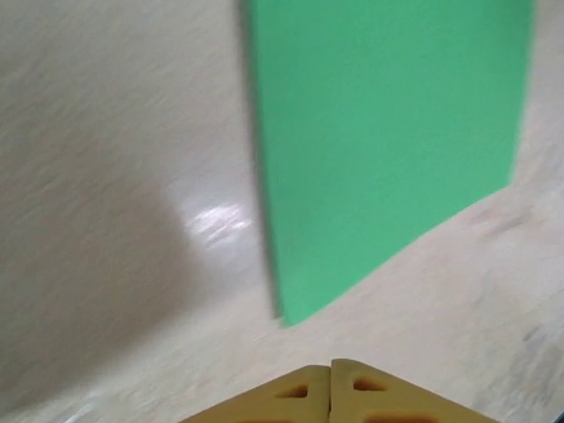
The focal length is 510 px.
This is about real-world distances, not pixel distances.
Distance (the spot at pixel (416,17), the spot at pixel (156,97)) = 6 centimetres.
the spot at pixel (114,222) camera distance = 9 centimetres.
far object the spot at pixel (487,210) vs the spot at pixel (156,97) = The spot at pixel (487,210).
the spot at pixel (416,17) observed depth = 11 centimetres.
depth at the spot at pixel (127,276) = 9 centimetres.
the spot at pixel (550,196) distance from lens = 20 centimetres.
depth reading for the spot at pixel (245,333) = 12 centimetres.
